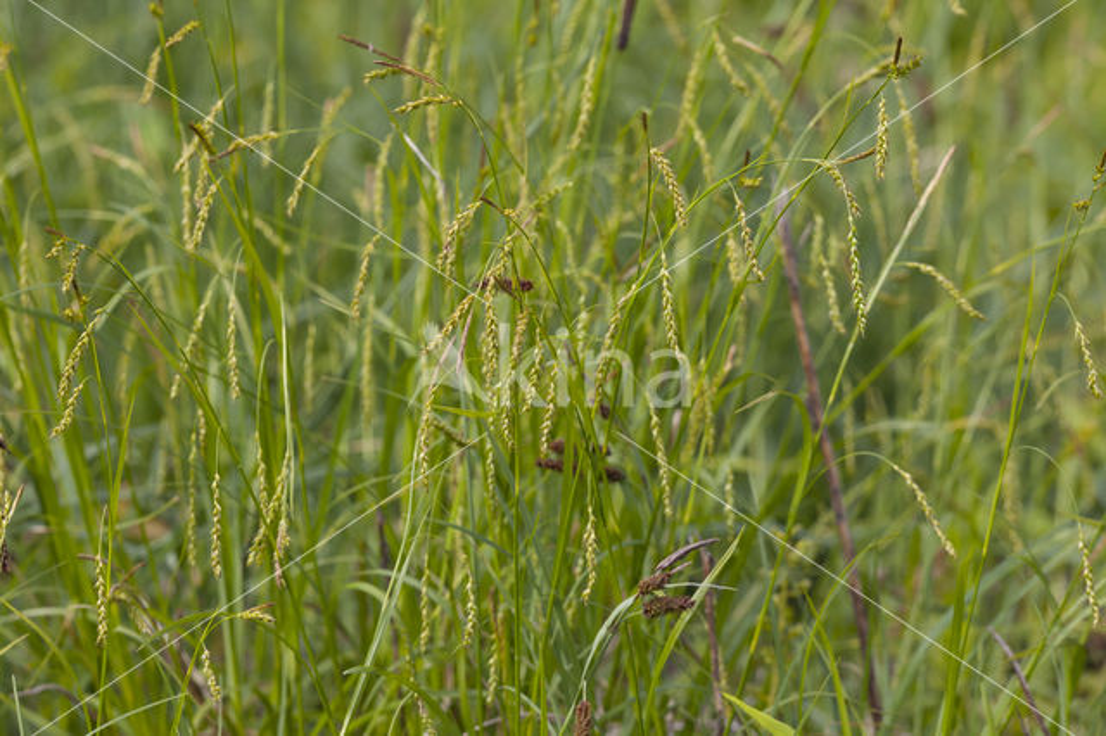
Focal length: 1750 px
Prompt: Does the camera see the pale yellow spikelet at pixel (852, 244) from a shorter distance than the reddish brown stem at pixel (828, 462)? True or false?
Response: true

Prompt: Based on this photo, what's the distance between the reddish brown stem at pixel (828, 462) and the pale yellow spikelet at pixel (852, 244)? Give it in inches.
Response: 6.0

